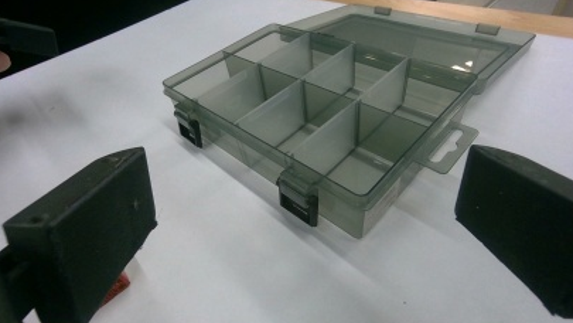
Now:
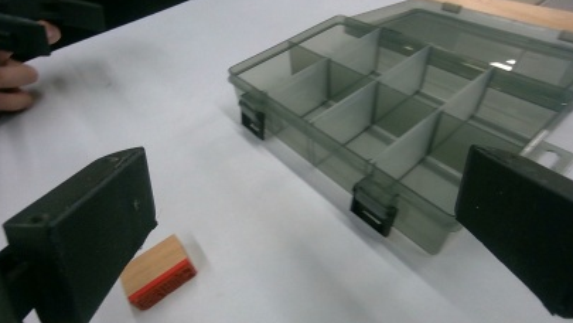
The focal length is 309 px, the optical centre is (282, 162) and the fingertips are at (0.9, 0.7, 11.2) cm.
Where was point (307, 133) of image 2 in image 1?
[234, 135]
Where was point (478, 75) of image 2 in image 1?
[394, 67]
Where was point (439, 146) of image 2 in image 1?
[368, 137]
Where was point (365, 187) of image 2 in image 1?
[287, 180]
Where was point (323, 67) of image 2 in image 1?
[254, 72]
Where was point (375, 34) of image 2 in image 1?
[305, 38]
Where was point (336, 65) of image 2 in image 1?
[266, 70]
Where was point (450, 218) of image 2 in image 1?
[359, 198]
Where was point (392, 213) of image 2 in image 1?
[312, 201]
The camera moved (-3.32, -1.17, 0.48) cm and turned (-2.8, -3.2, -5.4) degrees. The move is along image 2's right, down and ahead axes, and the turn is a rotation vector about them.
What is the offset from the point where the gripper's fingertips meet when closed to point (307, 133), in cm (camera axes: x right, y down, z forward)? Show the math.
Same point in image 1: (234, 135)
Lens distortion: small
Corrected for the turn = (234, 135) rotated by (2.8, 3.2, 5.4) degrees = (255, 116)
Parallax in x = 255 - 307 = -52 px
Pixels from centre = 255 - 282 = -27 px
Depth = (focal length * move right - pixels from centre * move ahead) / parallax = (309 * (-3.32) - (-27) * 0.48) / (-52) = (-1025.88 - (-12.96)) / (-52) = -1012.92 / (-52) = 19.5 cm
Right of the camera = (x - centre x) * depth / focal length = (307 - 282) * 19.5 / 309 = 1.6 cm
Down from the camera = (y - centre y) * depth / focal length = (133 - 162) * 19.5 / 309 = -1.8 cm
Offset = (right, down, depth) - fingertips = (1.6, -1.8, 19.5) - (0.9, 0.7, 11.2) = (0.7, -2.5, 8.3) cm
Between the fingers? no
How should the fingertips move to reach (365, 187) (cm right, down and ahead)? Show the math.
Same point in image 1: (287, 180)
Lens distortion: small
Corrected for the turn = (287, 180) rotated by (2.8, 3.2, 5.4) degrees = (303, 166)
Parallax in x = 303 - 365 = -62 px
Pixels from centre = 303 - 282 = 21 px
Depth = (focal length * move right - pixels from centre * move ahead) / parallax = (309 * (-3.32) - 21 * 0.48) / (-62) = (-1025.88 - 10.08) / (-62) = -1035.96 / (-62) = 16.7 cm
Right of the camera = (x - centre x) * depth / focal length = (365 - 282) * 16.7 / 309 = 4.5 cm
Down from the camera = (y - centre y) * depth / focal length = (187 - 162) * 16.7 / 309 = 1.4 cm
Offset = (right, down, depth) - fingertips = (4.5, 1.4, 16.7) - (0.9, 0.7, 11.2) = (3.6, 0.7, 5.5) cm
Between the fingers? no
